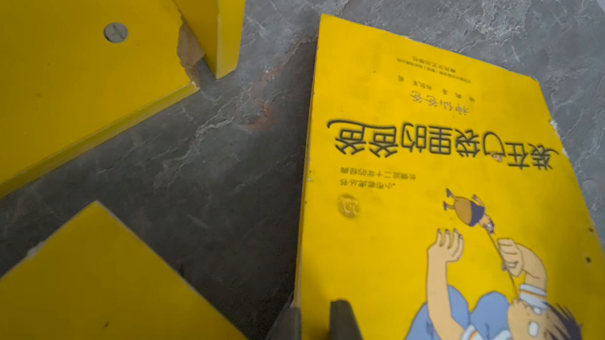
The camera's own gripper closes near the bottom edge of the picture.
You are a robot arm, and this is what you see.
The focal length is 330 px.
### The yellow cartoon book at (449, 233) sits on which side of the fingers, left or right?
right

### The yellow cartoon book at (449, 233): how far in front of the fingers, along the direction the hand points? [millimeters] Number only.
38

